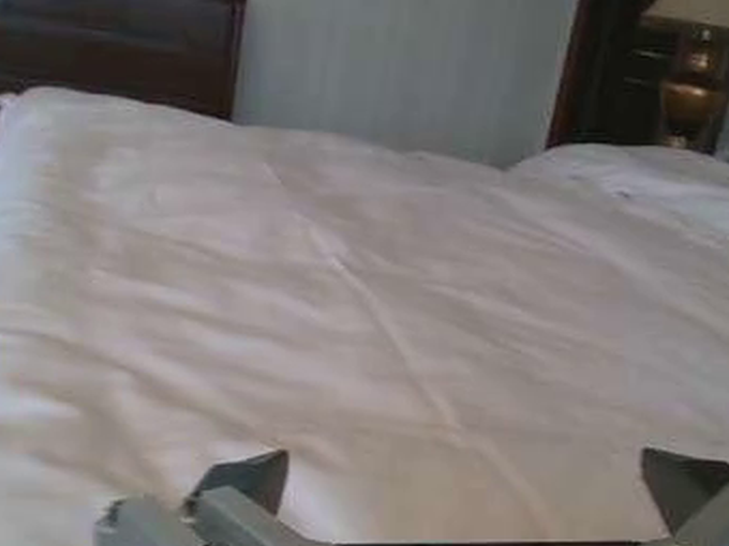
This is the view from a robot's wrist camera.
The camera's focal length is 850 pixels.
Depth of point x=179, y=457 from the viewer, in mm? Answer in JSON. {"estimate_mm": 429}
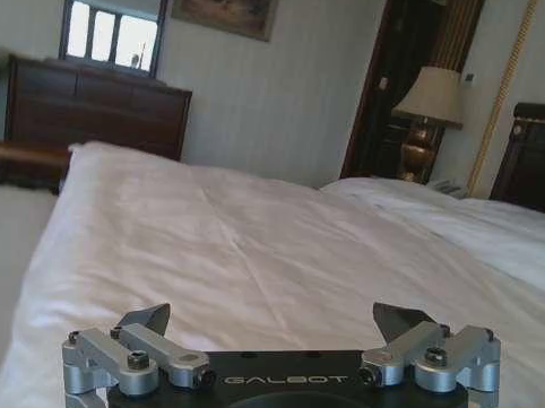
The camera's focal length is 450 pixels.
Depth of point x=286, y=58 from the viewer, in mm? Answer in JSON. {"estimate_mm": 3709}
